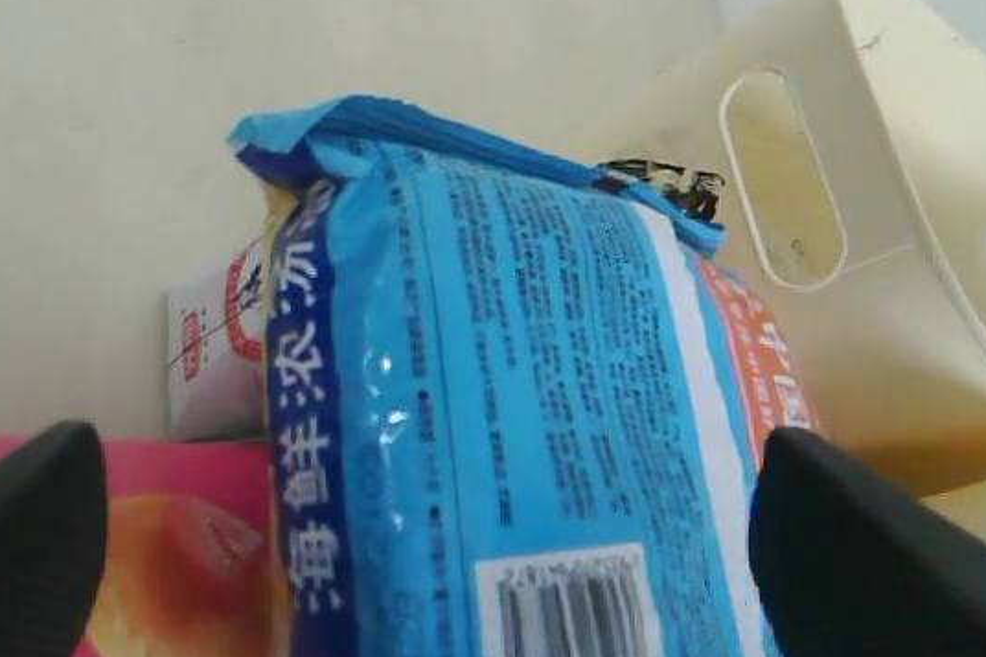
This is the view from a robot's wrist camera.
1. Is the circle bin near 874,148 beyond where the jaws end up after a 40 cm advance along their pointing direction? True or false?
False
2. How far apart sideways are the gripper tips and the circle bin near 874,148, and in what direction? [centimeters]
13.3 cm right
